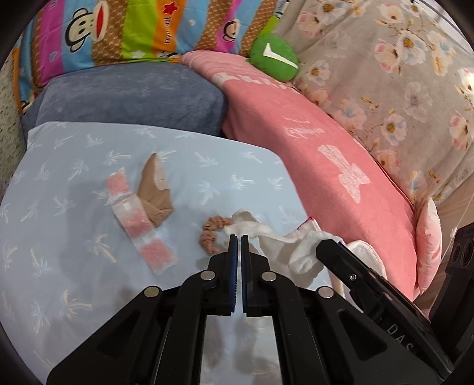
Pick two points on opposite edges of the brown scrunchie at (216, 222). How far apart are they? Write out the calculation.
True span: about 6.3 cm
Edge pixels: (207, 254), (220, 215)
Span in pixels = sqrt((220 - 207)^2 + (254 - 215)^2) = 41 px
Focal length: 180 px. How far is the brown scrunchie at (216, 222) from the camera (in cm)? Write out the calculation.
Depth = focal length * true span / span in pixels = 180 * 6.3 / 41 = 27.7 cm
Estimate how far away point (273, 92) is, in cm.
71.9
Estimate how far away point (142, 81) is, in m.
0.50
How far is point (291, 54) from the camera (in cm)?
92.0
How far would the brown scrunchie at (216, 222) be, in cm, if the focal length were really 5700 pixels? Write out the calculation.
Depth = focal length * true span / span in pixels = 5700 * 6.3 / 41 = 875.9 cm
